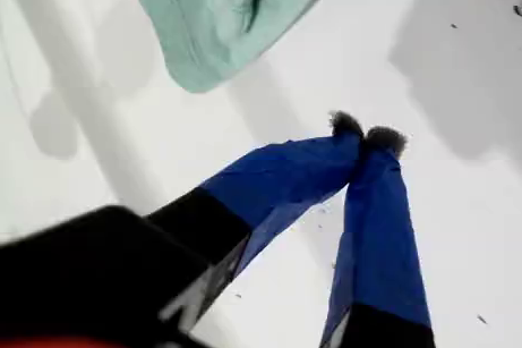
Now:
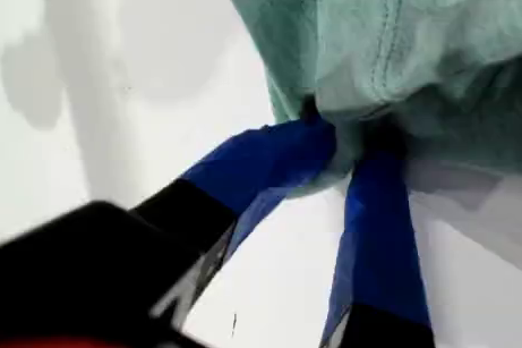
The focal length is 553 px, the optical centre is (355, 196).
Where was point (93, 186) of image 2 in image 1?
[116, 192]
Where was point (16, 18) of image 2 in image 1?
[38, 91]
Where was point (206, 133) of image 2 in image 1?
[176, 96]
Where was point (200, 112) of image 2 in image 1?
[169, 83]
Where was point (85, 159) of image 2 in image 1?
[106, 173]
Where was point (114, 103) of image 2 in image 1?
[116, 113]
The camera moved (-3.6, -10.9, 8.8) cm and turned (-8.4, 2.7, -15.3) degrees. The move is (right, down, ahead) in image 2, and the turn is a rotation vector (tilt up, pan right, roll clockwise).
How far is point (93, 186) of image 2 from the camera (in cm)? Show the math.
Same point in image 1: (116, 192)
Lens distortion: small
Corrected for the turn = (116, 192) rotated by (8.4, -2.7, 15.3) degrees = (100, 41)
Shift in y = 41 - 186 = -145 px
Pixels from centre = 41 - 196 = -155 px
Depth = (focal length * move down - pixels from centre * move ahead) / shift = (553 * (-10.9) - (-155) * 8.8) / (-145) = (-6027.7 - (-1364)) / (-145) = -4663.7 / (-145) = 32.2 cm
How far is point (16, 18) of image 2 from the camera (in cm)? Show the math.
Same point in image 1: (38, 91)
Lens distortion: small
Corrected for the turn = (38, 91) rotated by (8.4, -2.7, 15.3) degrees = (39, -91)
Shift in y = -91 - 18 = -109 px
Pixels from centre = -91 - 196 = -287 px
Depth = (focal length * move down - pixels from centre * move ahead) / shift = (553 * (-10.9) - (-287) * 8.8) / (-109) = (-6027.7 - (-2525.6)) / (-109) = -3502.1 / (-109) = 32.1 cm
